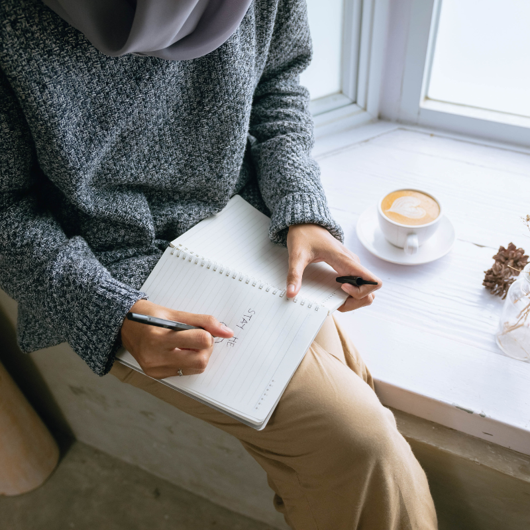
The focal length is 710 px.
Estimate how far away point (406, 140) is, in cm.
141.1
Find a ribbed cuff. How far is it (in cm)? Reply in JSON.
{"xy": [102, 322], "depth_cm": 86.8}
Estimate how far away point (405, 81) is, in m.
1.375
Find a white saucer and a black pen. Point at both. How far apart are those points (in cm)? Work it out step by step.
White saucer: pixel (397, 254), depth ~ 115.2 cm
Black pen: pixel (159, 322), depth ~ 83.3 cm
Difference across the image ~ 35.2 cm
Depth difference = 115.2 - 83.3 = 31.9 cm
Straight-line distance = sqrt(difference across the image**2 + depth difference**2) = sqrt(35.2**2 + 31.9**2) = 47.5 cm
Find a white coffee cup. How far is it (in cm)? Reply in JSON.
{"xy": [407, 231], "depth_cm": 109.6}
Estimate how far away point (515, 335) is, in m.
1.040
